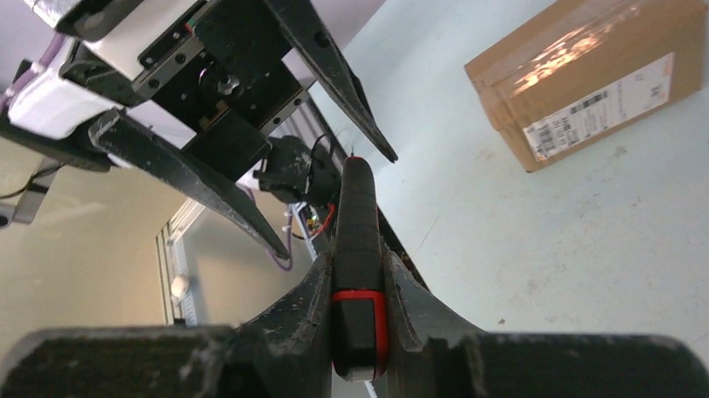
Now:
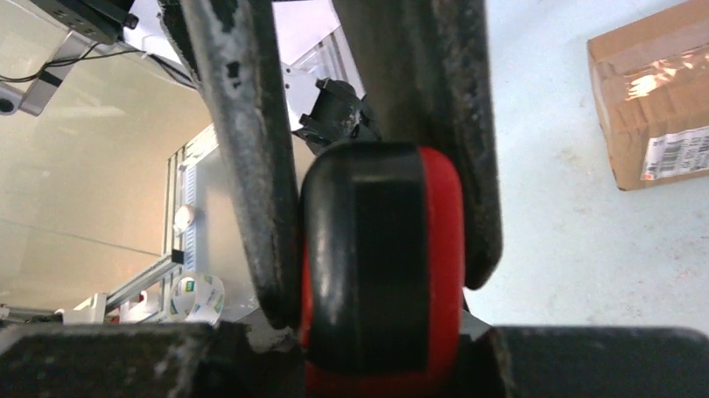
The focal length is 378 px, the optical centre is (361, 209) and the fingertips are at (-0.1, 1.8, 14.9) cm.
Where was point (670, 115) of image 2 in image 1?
[527, 108]
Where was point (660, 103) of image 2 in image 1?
[518, 102]
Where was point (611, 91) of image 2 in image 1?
[486, 100]
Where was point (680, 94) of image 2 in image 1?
[529, 92]
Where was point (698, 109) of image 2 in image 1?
[544, 101]
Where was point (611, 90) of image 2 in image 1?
[486, 99]
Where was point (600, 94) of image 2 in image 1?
[481, 103]
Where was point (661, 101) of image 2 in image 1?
[518, 100]
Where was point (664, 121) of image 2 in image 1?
[525, 114]
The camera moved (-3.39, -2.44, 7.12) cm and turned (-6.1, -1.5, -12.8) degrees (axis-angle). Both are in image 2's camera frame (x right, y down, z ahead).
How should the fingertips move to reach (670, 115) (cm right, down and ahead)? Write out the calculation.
Same point in image 1: (527, 108)
Lens distortion: small
With the camera's turn undone = (527, 108) rotated by (6.1, 1.5, 12.8) degrees = (568, 105)
Shift in x = 568 - 670 = -102 px
Pixels from centre = 568 - 361 = 207 px
Depth = (focal length * move right - pixels from centre * move ahead) / shift = (378 * (-3.39) - 207 * 7.12) / (-102) = (-1281.42 - 1473.84) / (-102) = -2755.26 / (-102) = 27.0 cm
Right of the camera: about 22.4 cm
Down from the camera: about -6.9 cm
Offset = (right, down, depth) - fingertips = (22.4, -6.9, 27.0) - (-0.1, 1.8, 14.9) = (22.5, -8.7, 12.1) cm
Between the fingers? no
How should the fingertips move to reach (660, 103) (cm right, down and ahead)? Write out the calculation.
Same point in image 1: (518, 102)
Lens distortion: small
With the camera's turn undone = (518, 102) rotated by (6.1, 1.5, 12.8) degrees = (560, 97)
Shift in x = 560 - 660 = -100 px
Pixels from centre = 560 - 361 = 199 px
Depth = (focal length * move right - pixels from centre * move ahead) / shift = (378 * (-3.39) - 199 * 7.12) / (-100) = (-1281.42 - 1416.88) / (-100) = -2698.3 / (-100) = 27.0 cm
Right of the camera: about 21.7 cm
Down from the camera: about -7.7 cm
Offset = (right, down, depth) - fingertips = (21.7, -7.7, 27.0) - (-0.1, 1.8, 14.9) = (21.8, -9.5, 12.1) cm
Between the fingers? no
